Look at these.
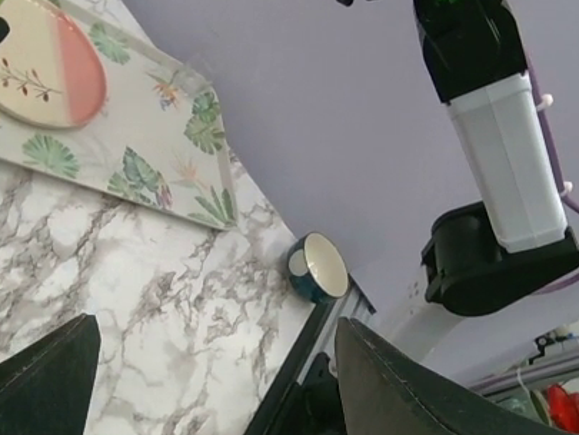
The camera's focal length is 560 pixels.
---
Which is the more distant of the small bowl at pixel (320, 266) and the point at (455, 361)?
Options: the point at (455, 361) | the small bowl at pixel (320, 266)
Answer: the point at (455, 361)
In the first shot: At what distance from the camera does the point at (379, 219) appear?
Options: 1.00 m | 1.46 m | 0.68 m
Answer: 1.00 m
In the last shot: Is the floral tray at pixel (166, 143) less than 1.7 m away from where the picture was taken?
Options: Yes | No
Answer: Yes
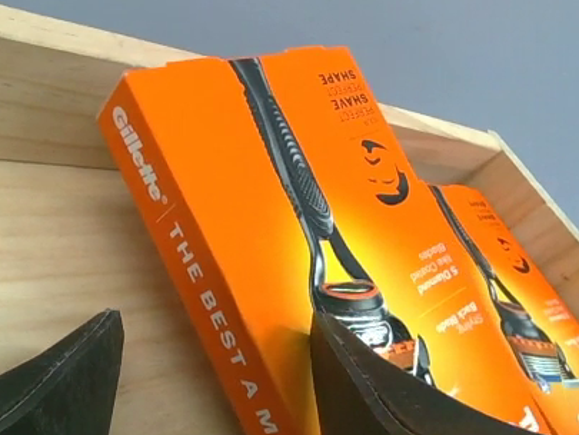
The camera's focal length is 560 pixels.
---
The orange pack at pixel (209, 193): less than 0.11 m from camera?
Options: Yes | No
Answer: No
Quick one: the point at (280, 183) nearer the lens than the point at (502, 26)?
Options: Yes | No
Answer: Yes
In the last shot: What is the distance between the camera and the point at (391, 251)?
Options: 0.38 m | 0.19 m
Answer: 0.19 m
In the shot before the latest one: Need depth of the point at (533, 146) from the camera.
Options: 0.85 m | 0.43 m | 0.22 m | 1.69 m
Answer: 0.43 m
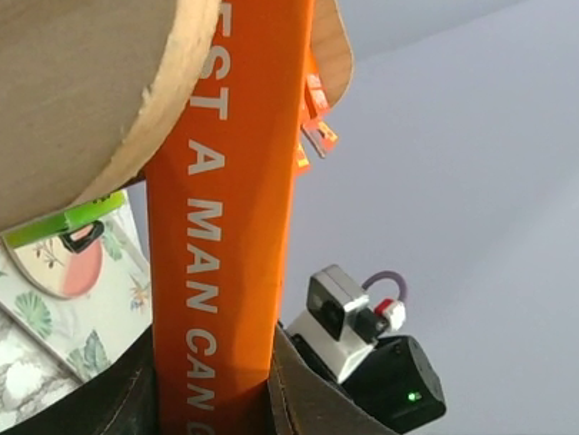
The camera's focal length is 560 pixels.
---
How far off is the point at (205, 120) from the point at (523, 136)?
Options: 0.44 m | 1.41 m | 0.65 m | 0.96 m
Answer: 0.96 m
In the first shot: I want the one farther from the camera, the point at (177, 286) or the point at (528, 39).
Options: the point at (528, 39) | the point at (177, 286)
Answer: the point at (528, 39)
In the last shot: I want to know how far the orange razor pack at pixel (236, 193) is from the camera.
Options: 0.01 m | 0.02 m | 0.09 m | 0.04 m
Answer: 0.09 m
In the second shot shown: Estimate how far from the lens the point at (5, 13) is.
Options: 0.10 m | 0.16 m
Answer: 0.16 m
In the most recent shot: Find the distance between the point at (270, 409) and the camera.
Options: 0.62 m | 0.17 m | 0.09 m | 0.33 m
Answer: 0.09 m
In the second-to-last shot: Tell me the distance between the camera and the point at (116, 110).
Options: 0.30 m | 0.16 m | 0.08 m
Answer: 0.16 m
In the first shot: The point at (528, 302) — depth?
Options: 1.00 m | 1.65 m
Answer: 1.00 m
